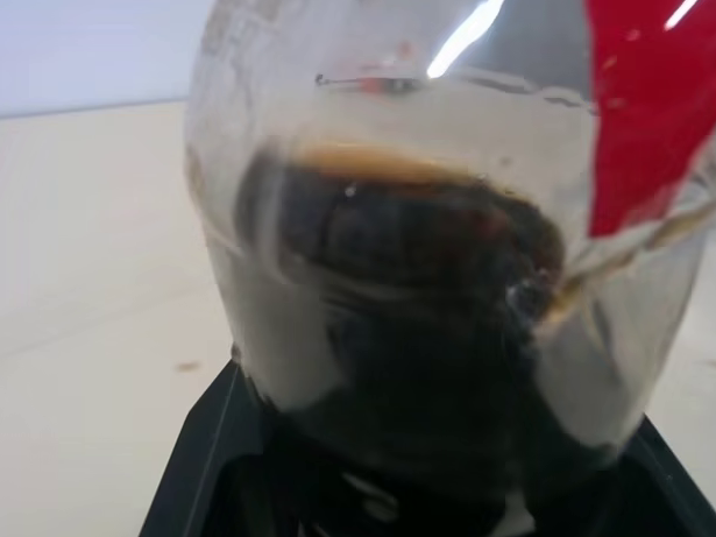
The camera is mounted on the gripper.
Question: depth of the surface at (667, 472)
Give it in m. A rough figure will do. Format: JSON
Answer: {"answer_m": 0.07}

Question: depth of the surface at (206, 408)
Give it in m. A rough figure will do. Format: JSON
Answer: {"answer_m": 0.07}

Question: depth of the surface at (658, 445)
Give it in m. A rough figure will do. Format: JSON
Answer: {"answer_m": 0.07}

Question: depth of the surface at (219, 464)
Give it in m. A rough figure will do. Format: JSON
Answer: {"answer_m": 0.06}

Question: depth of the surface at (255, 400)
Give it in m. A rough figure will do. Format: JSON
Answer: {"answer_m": 0.07}

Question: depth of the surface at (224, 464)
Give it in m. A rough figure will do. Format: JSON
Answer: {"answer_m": 0.06}

